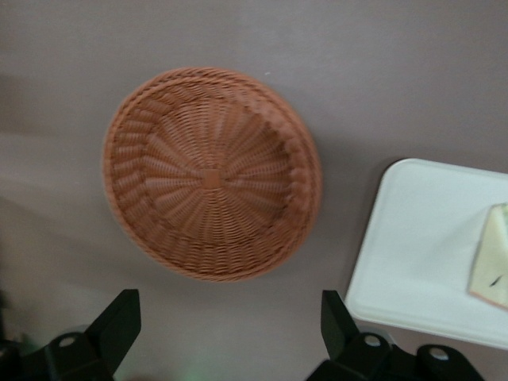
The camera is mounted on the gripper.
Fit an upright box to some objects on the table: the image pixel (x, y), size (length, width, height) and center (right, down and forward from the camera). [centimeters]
brown wicker basket: [209, 171]; [28.0, 28.0, 6.1]; [-5.6, -1.5, 42.6] cm

